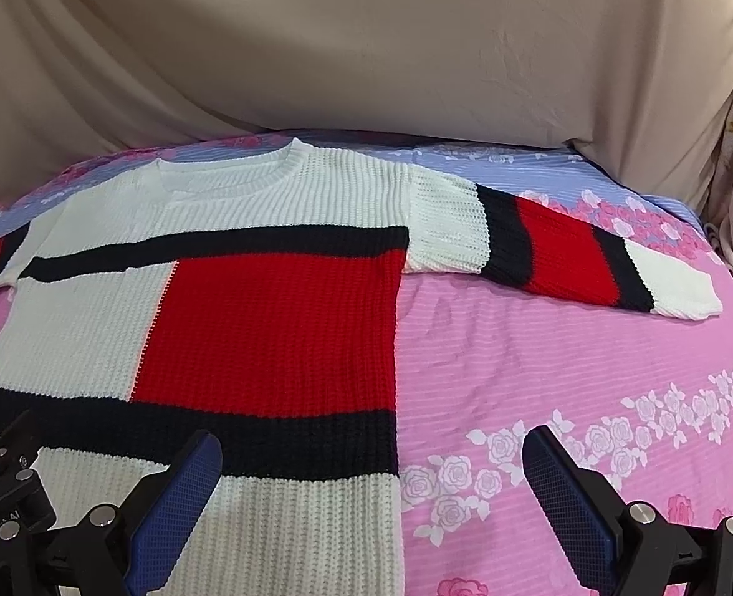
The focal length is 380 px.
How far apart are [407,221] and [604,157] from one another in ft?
1.21

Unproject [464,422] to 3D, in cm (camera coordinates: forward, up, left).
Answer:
(25.4, -8.7, -6.8)

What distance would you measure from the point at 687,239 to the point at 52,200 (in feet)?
3.27

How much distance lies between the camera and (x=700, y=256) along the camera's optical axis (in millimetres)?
410

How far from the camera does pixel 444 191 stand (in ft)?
1.40

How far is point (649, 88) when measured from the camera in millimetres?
372

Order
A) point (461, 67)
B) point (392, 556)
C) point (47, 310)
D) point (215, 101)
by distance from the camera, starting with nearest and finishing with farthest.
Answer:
point (392, 556), point (47, 310), point (461, 67), point (215, 101)

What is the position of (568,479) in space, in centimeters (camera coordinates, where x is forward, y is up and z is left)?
(7.9, -4.4, -5.0)

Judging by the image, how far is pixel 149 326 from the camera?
0.29 metres

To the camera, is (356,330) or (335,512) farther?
(356,330)

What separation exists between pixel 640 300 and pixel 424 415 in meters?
0.27

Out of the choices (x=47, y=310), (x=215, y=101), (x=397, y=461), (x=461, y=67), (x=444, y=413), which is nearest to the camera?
(x=397, y=461)

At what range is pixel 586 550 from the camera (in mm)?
63

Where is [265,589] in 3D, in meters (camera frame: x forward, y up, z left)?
(0.168, -0.164, 0.059)

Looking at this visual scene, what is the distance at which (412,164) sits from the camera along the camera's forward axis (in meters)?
0.45

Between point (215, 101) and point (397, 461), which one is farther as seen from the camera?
point (215, 101)

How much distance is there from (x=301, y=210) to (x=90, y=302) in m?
0.24

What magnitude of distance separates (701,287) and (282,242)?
0.51 meters

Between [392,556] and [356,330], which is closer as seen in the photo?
[392,556]

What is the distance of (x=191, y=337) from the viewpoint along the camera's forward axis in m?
0.29

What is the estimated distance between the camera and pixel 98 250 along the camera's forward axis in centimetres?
36.0

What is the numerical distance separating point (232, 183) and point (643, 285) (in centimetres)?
49.7

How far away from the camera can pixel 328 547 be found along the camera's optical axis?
18.8 cm
